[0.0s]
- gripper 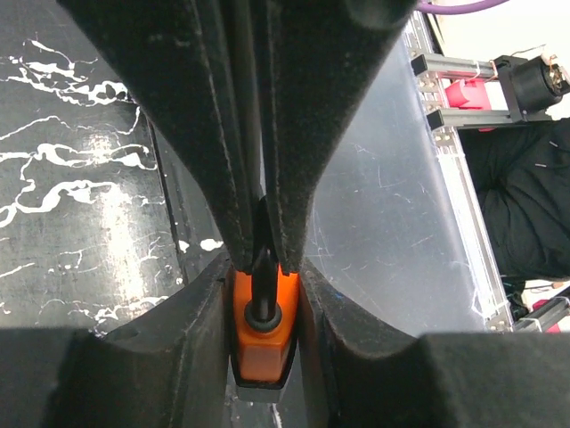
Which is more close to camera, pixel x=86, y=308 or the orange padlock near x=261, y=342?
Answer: It's the orange padlock near x=261, y=342.
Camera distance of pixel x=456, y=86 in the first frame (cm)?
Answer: Looks like 77.9 centimeters.
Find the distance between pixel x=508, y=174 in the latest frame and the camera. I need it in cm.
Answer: The camera is 97.5 centimeters from pixel x=508, y=174 in the latest frame.
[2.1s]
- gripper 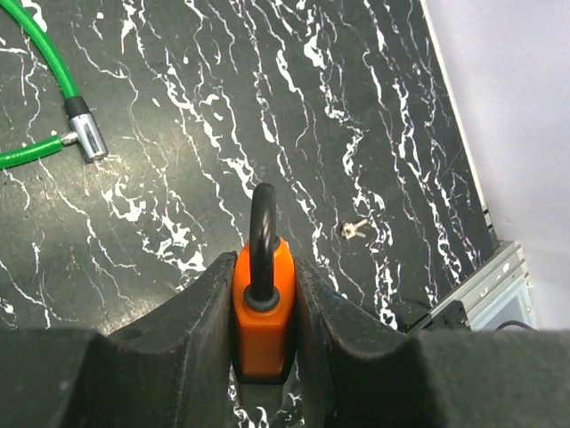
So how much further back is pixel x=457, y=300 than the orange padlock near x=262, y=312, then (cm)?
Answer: 51.7 centimeters farther.
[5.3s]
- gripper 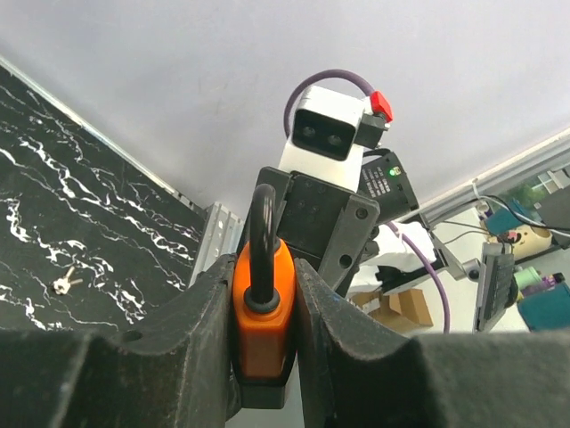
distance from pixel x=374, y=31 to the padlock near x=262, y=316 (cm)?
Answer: Roughly 59.8 centimeters.
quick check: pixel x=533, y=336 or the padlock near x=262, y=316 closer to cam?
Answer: Pixel x=533, y=336 is the nearer one.
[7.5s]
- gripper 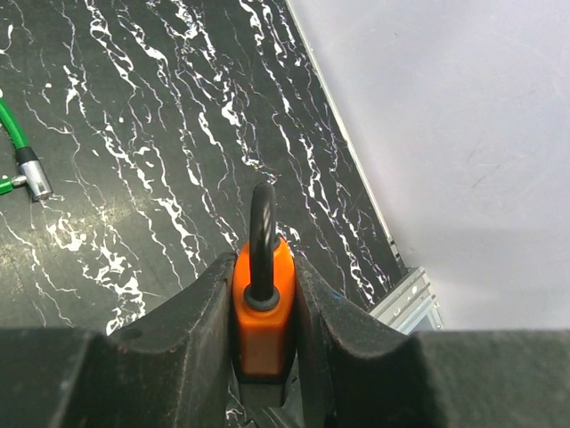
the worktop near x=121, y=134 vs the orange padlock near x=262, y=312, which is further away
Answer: Farther: the worktop
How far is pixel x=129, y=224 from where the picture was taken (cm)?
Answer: Pixel x=129, y=224 sits about 48.2 centimeters away.
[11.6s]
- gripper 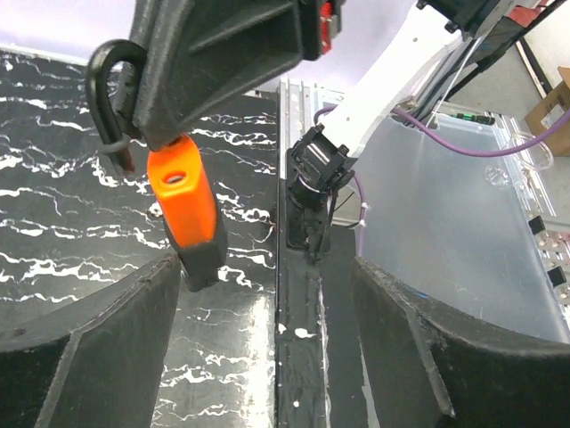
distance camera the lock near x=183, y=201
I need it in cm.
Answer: I'd say 13.1 centimeters.
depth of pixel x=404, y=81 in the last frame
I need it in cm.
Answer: Approximately 47.7 centimeters.
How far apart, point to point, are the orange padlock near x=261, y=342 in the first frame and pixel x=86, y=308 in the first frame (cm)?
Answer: I get 29.8 centimeters.
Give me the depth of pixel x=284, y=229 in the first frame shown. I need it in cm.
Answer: Close to 8.2 centimeters.
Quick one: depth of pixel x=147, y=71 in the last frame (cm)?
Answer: Its depth is about 12.7 centimeters.
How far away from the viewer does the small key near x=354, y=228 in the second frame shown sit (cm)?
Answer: 52.5 centimeters, roughly.
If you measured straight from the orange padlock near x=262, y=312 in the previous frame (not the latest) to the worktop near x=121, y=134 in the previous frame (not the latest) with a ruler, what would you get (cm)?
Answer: Roughly 46.0 centimeters in a straight line.
